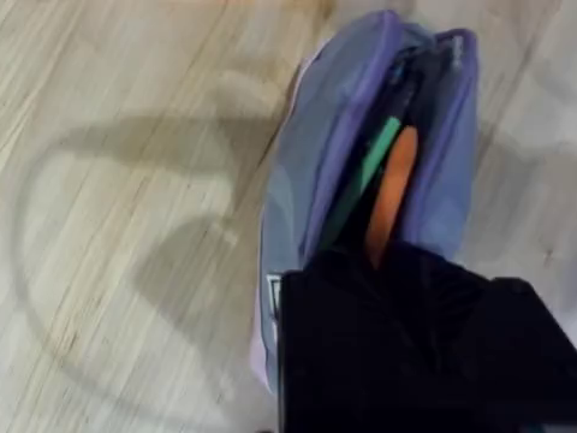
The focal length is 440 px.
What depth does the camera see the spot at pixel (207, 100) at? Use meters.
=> 0.274m
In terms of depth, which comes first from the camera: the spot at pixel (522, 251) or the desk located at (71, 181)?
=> the desk located at (71, 181)
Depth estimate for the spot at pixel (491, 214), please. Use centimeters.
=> 30.7cm
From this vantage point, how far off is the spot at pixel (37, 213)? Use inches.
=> 10.2in
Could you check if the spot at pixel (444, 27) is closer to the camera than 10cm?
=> no
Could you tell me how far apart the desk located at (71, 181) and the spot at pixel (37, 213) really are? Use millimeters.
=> 28mm
